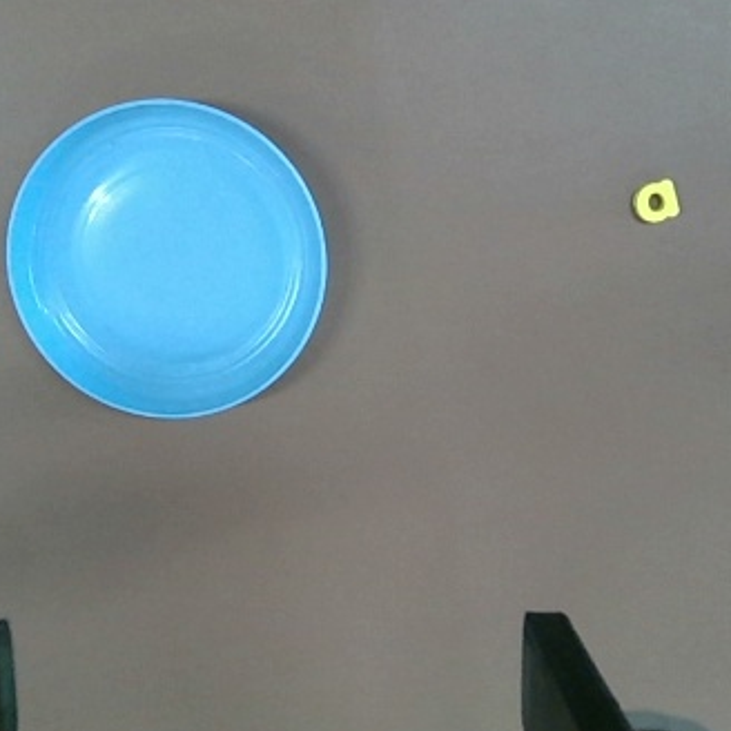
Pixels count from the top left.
How does the arm need to move the fingertips, in the gripper frame, to reach the blue plate at (x=168, y=257)? No need to be exact. If it isn't there, say "n/a".
=> 91 mm to the left, 62 mm up and 389 mm forward, relative to the hand.
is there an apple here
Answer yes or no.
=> no
